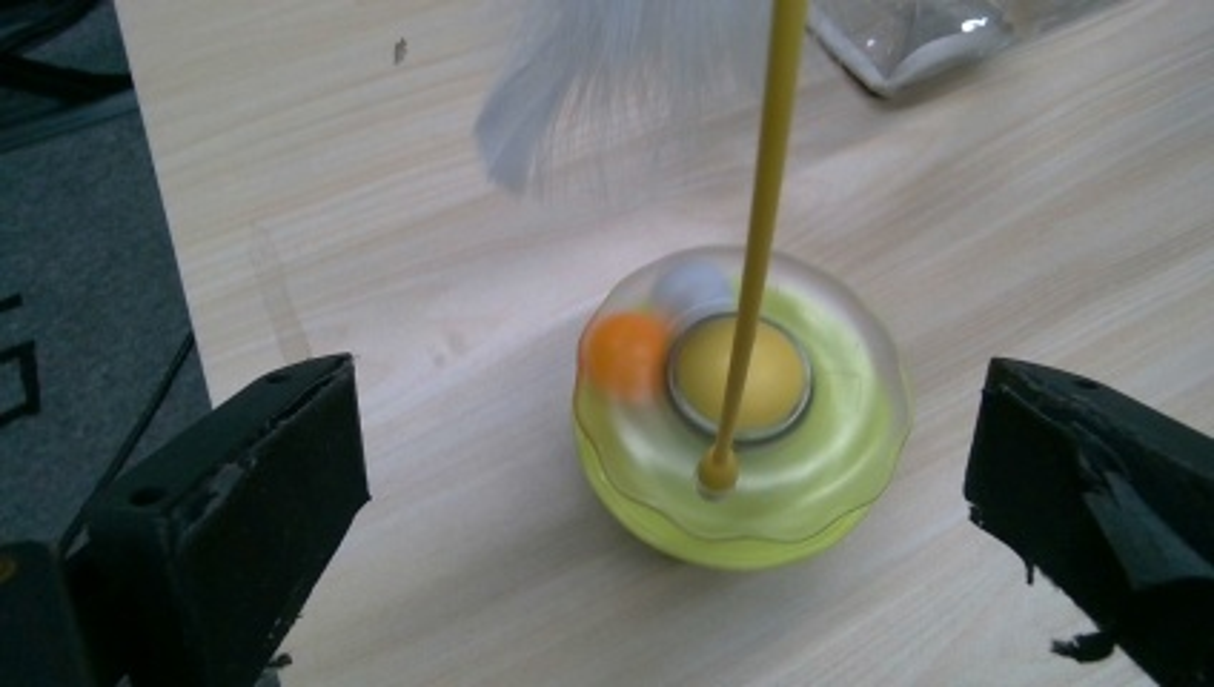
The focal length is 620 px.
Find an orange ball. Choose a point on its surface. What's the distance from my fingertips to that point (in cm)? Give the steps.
Where the fingertips would meet: at (660, 384), depth ≈ 11.4 cm
Orange ball: at (625, 342), depth ≈ 16.2 cm
Forward = object depth − fingertip depth = 16.2 − 11.4 = 4.8 cm
Right of the fingertips ≈ -0.5 cm
Down from the fingertips ≈ -0.8 cm
Total distance = √(forward² + right² + down²) = √(4.8² + (-0.5)² + (-0.8)²) = 4.9 cm
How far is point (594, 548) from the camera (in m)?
0.196
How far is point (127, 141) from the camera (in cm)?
105.0
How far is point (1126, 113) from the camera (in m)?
0.268
